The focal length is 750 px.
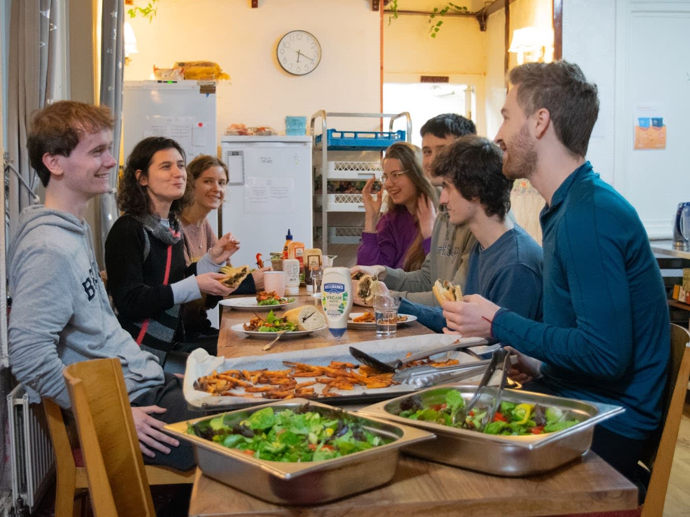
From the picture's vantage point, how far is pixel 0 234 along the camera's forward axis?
2495 millimetres

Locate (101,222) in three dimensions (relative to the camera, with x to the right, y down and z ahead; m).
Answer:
(-1.55, -0.23, 4.72)

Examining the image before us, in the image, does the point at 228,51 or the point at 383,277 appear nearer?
the point at 383,277

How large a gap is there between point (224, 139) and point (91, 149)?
401 centimetres

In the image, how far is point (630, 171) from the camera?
19.1 ft

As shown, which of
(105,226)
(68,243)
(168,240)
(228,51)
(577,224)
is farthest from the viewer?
(228,51)

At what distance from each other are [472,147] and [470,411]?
118 cm

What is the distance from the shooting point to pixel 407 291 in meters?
3.19

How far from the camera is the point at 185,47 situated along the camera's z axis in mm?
6763

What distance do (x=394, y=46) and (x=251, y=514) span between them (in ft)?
24.0

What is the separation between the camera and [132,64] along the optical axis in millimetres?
6696

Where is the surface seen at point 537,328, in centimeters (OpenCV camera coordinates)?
(39, 14, 151)

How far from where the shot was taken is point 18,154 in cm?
297

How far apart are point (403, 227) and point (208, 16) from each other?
12.8 feet

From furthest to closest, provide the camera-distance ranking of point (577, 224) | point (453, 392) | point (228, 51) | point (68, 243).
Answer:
point (228, 51) > point (68, 243) > point (577, 224) > point (453, 392)

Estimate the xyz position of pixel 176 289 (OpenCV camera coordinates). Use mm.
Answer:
(-592, 110, 2620)

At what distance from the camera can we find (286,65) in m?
6.89

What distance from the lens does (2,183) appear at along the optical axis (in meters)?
2.49

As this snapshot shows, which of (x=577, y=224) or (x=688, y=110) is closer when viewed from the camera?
(x=577, y=224)

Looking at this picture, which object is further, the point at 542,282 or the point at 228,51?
the point at 228,51

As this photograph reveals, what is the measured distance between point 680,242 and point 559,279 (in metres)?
3.33

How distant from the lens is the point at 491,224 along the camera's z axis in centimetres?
224

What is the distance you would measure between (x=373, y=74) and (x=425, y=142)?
396 centimetres
